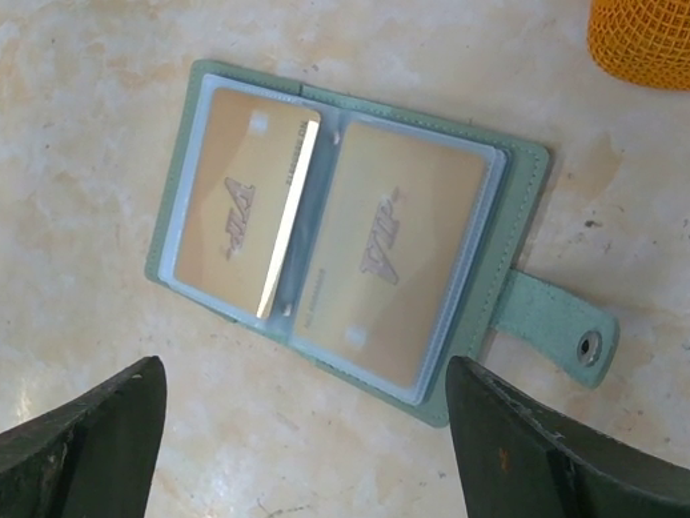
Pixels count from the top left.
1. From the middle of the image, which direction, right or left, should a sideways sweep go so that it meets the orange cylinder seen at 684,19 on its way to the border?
Right.
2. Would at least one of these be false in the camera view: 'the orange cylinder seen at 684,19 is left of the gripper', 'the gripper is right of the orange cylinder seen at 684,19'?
Yes.
